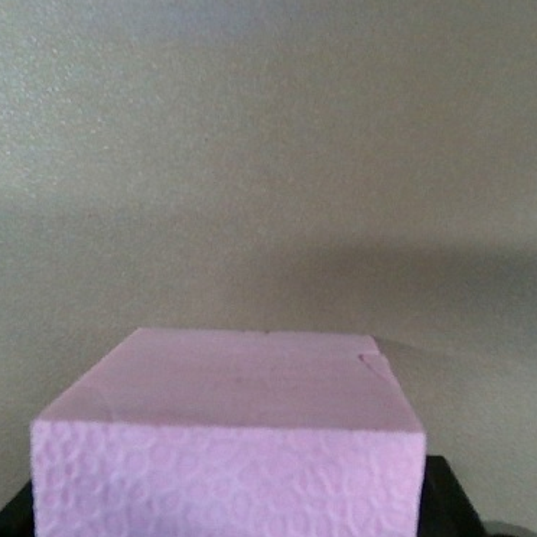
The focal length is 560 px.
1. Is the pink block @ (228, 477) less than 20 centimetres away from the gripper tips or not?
yep
